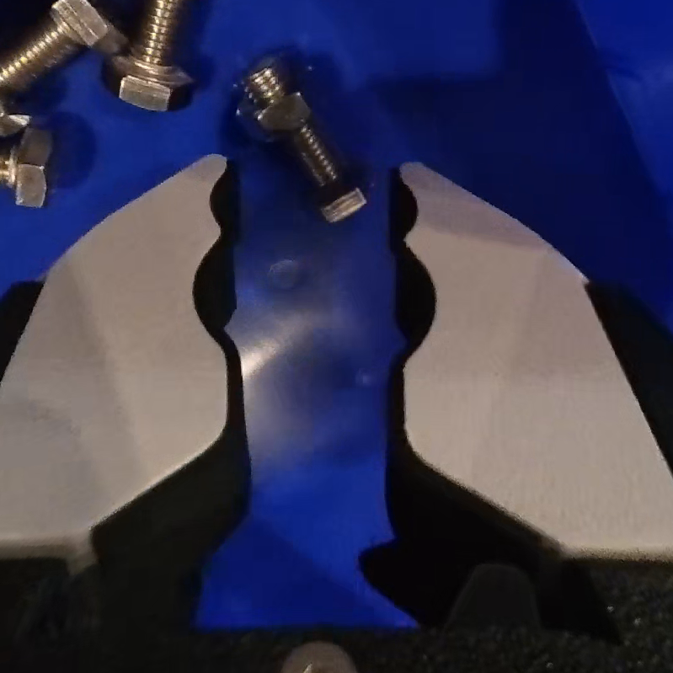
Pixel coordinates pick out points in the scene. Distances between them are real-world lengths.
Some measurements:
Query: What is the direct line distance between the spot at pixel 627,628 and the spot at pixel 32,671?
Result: They're about 0.046 m apart.
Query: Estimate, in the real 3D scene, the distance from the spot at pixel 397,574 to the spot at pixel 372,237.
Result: 0.134 m
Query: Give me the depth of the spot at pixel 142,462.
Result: About 0.071 m from the camera.
